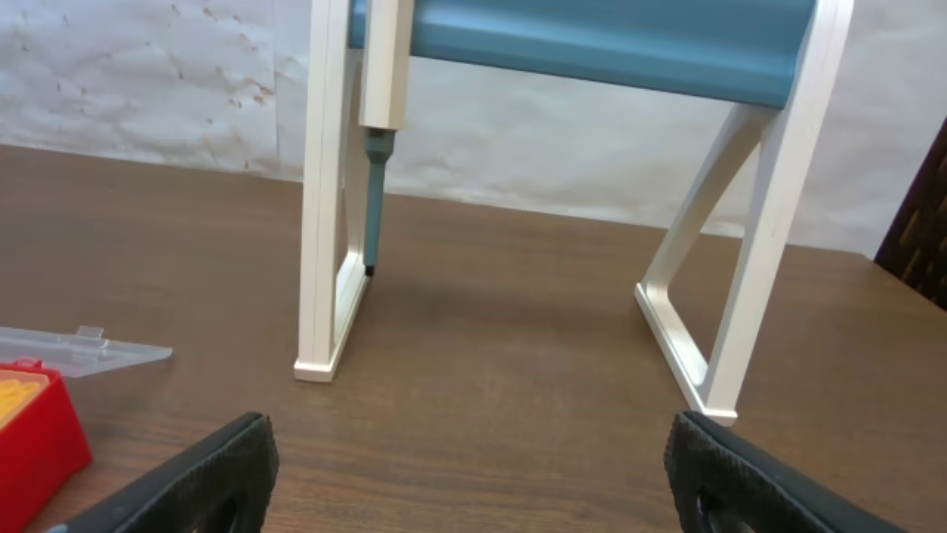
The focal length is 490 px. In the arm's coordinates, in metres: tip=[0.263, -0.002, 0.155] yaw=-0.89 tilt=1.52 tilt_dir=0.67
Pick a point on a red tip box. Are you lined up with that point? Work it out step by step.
Red tip box: at (45, 446)
Spot straight below the gripper: below the picture
Offset right in the picture ≈ -0.189 m
Offset up in the picture ≈ 0.081 m
Picture right, in the arm's axes = (cos(yaw), sin(yaw)) = (cos(-0.89), sin(-0.89)) = (0.629, -0.777)
Picture up, in the arm's axes = (-sin(yaw), cos(yaw)) = (0.777, 0.629)
Move = offset right × picture right + offset up × picture up = -0.189 × (0.629, -0.777) + 0.081 × (0.777, 0.629) = (-0.056, 0.198) m
New position = tip + move = (0.263, -0.002) + (-0.056, 0.198) = (0.207, 0.196) m
Distance to move = √((-0.056)² + 0.198²) = 0.206 m
Lined up (within 0.02 m)? 0.206 ≥ 0.02, so no
